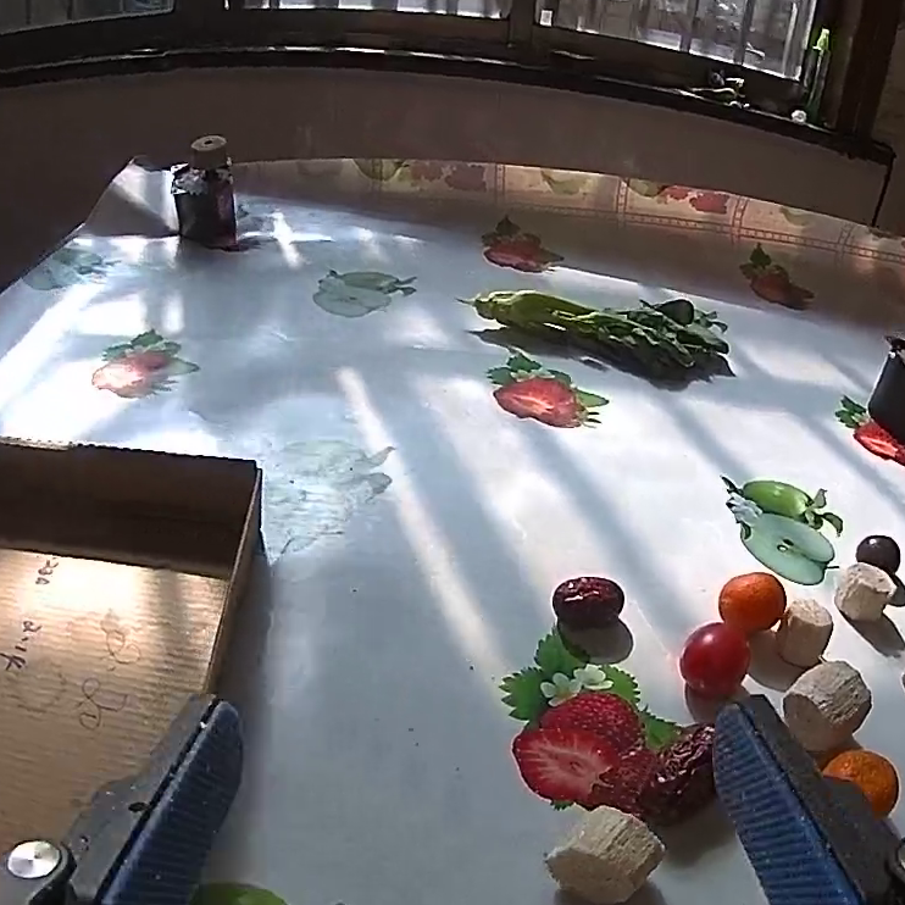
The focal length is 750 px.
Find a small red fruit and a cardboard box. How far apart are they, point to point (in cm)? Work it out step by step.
Small red fruit: at (715, 661), depth ≈ 29.1 cm
Cardboard box: at (10, 617), depth ≈ 28.0 cm
Gap in the image plane ≈ 30.2 cm
Depth gap = 29.1 − 28.0 = 1.1 cm
Straight-line distance = √(gap in the image plane² + depth gap²) = √(30.2² + 1.1²) = 30.2 cm
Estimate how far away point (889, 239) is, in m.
0.678
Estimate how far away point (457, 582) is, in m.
0.340
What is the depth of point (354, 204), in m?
0.694
